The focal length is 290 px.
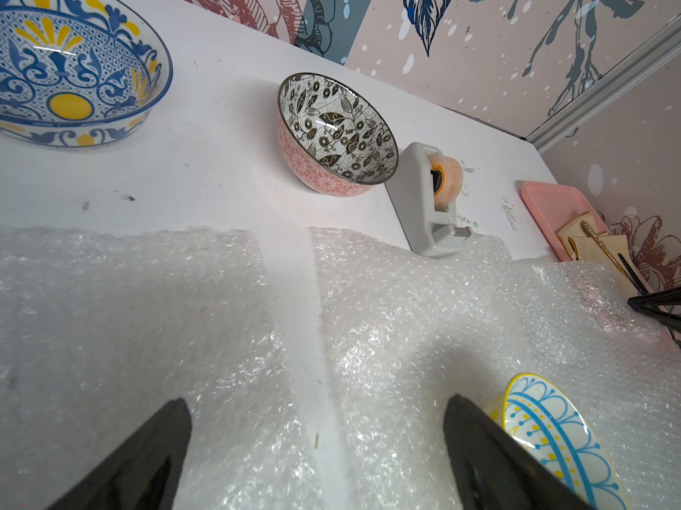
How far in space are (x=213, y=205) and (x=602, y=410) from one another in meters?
0.464

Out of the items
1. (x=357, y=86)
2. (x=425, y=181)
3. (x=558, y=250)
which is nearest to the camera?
(x=425, y=181)

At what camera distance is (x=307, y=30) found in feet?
1.260

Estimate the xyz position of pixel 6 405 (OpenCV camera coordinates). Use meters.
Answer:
(-0.146, 0.062, 0.113)

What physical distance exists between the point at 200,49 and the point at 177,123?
10.8cm

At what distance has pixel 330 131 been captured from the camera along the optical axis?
29.1 cm

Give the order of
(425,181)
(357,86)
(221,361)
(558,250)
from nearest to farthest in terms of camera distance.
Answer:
(221,361) → (425,181) → (357,86) → (558,250)

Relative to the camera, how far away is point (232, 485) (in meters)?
0.145

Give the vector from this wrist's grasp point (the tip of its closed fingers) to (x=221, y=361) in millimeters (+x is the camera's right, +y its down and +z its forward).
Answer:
(-63, 11, 71)

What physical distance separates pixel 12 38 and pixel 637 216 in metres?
0.915

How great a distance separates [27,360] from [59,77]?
17.5 centimetres

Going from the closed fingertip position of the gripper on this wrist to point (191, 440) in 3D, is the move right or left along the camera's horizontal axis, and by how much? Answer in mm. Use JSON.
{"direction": "left", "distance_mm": 70}

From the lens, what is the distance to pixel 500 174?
0.525 meters

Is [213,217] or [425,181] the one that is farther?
[425,181]

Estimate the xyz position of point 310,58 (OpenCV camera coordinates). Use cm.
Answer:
(-4.1, -24.5, 37.4)

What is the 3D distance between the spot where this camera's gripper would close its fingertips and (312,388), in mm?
101

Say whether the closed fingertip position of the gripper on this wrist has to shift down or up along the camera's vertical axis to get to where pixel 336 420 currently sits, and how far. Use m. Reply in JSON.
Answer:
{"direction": "down", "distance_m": 0.052}

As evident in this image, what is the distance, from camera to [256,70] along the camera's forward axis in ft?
1.000

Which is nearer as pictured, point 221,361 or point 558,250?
point 221,361

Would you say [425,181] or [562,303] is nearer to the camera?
[425,181]

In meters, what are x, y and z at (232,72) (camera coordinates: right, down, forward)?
(-0.112, -0.177, 0.284)

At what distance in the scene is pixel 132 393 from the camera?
13.8cm

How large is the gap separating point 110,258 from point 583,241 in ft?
2.232

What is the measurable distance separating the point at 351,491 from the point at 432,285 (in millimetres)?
182

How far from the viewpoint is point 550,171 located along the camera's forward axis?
2.415ft

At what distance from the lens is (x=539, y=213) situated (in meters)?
0.496

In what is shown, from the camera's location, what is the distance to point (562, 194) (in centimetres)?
62.2
